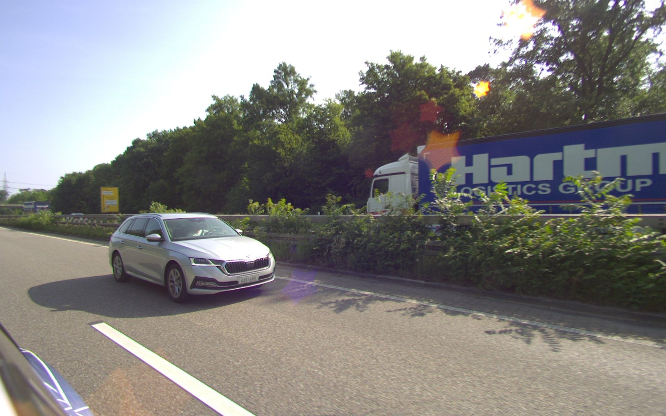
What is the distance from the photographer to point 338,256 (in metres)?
8.64

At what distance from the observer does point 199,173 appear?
214 ft

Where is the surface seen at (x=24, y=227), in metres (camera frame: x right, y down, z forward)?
(-30.56, 2.04, 34.87)

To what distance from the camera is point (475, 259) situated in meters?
5.91

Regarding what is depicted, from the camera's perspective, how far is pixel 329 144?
49.2 metres

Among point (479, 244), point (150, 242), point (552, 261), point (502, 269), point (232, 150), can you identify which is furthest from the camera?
point (232, 150)

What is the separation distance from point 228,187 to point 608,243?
207ft

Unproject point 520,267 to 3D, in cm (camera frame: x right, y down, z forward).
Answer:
(309, 94, 555)

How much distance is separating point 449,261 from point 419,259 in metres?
0.68

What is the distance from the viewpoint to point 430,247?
23.8ft

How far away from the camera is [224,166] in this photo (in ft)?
213

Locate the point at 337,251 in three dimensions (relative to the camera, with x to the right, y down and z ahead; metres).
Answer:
(0.23, 1.02, 8.03)

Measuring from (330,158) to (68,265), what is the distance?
122ft

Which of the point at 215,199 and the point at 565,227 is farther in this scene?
the point at 215,199

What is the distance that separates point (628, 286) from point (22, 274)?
12.4 metres

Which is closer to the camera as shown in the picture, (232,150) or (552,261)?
(552,261)

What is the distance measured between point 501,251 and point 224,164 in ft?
219

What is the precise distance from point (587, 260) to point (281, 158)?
164ft

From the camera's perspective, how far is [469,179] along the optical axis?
1317 centimetres

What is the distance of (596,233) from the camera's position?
5.28 meters

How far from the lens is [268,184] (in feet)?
164

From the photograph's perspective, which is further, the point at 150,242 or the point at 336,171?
the point at 336,171

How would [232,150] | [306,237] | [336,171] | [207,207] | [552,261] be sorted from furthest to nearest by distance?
[207,207] > [232,150] > [336,171] > [306,237] > [552,261]
